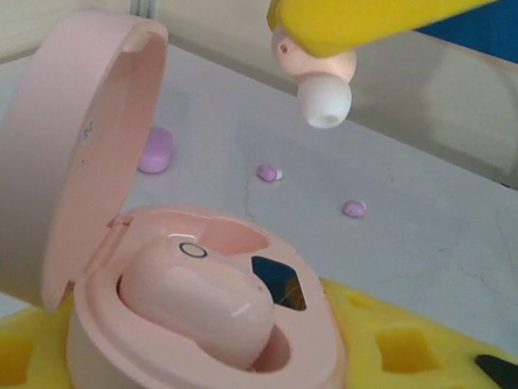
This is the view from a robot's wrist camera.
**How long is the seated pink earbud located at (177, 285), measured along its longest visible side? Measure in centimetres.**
It measures roughly 2.1 cm.

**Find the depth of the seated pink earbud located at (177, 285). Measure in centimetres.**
About 5.8 cm.

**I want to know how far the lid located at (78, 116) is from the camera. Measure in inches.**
Close to 1.8 in.

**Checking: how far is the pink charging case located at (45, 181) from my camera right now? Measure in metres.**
Approximately 0.046 m.

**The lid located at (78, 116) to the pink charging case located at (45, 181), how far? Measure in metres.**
Somewhere around 0.007 m.

